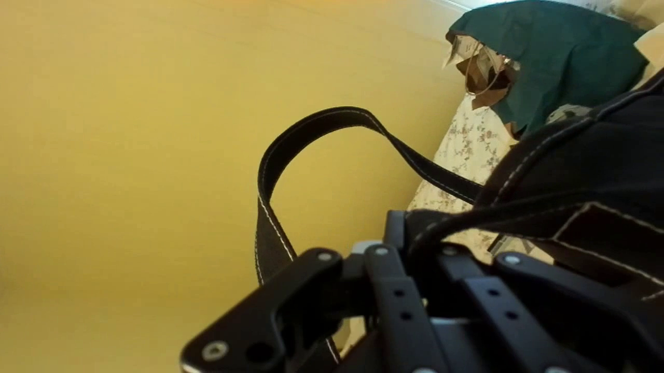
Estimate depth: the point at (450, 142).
~1.4 m
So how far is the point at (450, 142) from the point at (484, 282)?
~1.4 m
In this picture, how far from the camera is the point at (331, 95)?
~1.4 m
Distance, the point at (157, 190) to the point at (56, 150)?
~0.4 m
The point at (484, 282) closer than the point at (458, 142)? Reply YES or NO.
YES
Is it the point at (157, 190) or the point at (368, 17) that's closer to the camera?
the point at (368, 17)
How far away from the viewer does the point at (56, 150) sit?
~1.3 m
